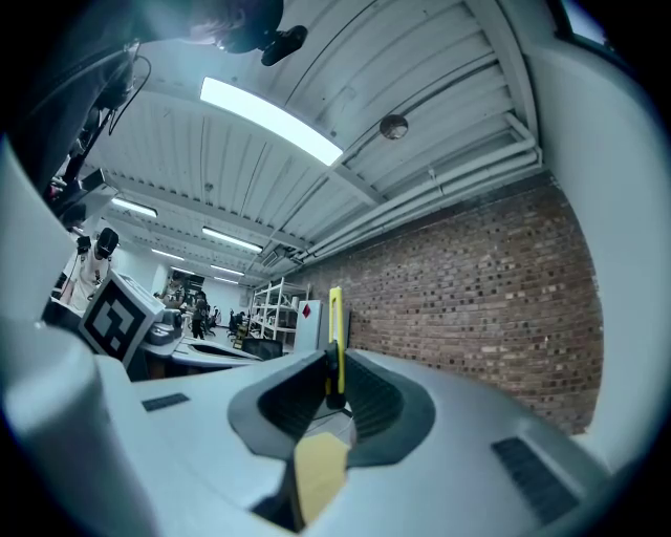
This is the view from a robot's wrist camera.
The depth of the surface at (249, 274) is 14.1 ft.
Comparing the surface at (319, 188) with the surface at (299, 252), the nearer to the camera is the surface at (319, 188).
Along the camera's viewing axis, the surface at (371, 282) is 6.5 ft out.
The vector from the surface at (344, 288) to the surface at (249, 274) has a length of 11.0 ft.
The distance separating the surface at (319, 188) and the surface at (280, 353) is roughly 6.6 ft.
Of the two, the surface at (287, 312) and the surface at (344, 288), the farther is the surface at (287, 312).
